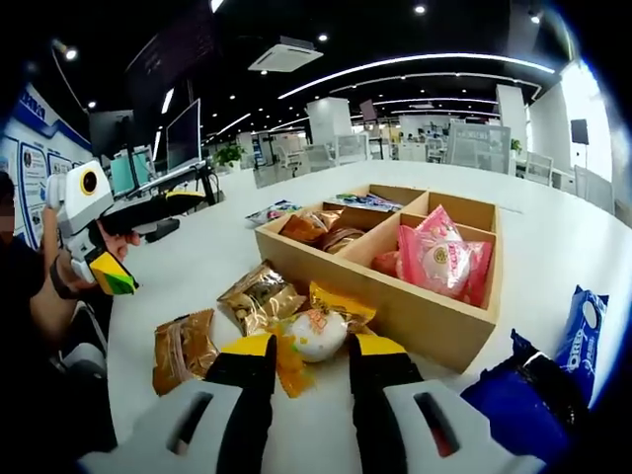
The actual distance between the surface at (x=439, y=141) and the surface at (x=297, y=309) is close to 5.734 m.
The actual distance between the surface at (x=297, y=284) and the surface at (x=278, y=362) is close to 0.075 m.
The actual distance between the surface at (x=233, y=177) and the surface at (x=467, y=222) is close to 1.963 m.
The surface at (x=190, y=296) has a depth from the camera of 0.187 m.
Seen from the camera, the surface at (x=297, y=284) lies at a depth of 0.172 m.
